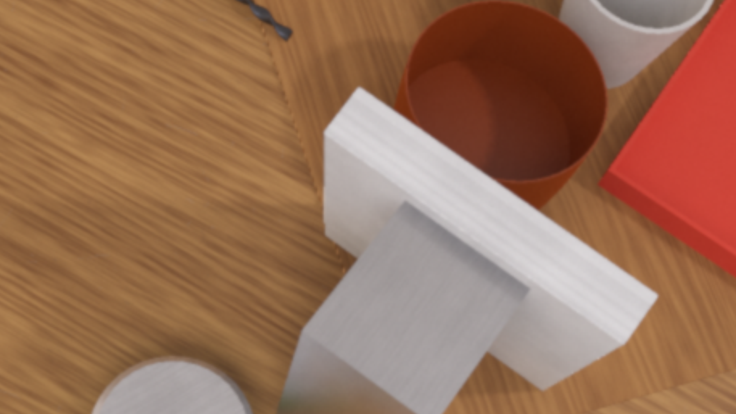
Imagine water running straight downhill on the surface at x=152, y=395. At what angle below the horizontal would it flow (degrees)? 0°
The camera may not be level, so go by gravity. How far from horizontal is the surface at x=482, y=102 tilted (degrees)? 0°
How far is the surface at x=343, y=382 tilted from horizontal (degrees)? 90°
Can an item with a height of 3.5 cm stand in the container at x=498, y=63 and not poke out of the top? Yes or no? yes
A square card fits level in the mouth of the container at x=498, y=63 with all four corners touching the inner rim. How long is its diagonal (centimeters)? 11.3 cm
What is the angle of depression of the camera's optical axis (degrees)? 64°
